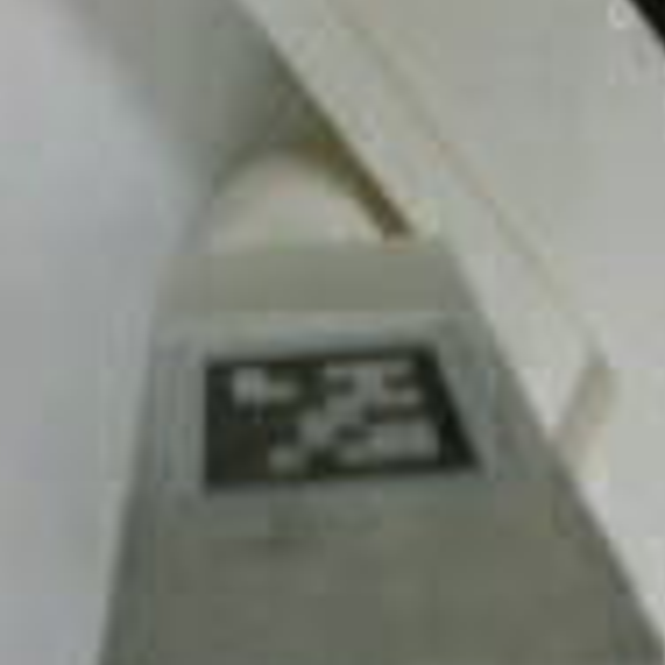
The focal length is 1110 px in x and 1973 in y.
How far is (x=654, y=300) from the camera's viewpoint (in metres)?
0.136

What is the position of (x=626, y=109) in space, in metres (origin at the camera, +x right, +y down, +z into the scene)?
(0.034, -0.015, 0.132)

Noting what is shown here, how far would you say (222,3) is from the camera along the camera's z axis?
0.499 feet

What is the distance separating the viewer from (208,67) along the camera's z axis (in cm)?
15.3

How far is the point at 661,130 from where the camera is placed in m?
0.133

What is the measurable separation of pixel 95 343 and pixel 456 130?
5.5cm

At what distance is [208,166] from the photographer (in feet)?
0.506

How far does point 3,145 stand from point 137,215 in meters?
0.019

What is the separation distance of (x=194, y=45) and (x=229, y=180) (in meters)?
0.011

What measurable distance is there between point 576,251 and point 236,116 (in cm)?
4.8

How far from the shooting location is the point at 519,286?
0.134 meters

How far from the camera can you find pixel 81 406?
15.6cm

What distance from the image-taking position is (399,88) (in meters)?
0.130

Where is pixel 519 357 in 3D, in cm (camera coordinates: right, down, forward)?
(2.2, 0.2, 13.5)

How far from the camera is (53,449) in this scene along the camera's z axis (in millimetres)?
156

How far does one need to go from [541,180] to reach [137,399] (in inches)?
2.34

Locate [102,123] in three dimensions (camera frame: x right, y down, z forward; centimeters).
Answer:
(-3.2, -1.6, 15.2)
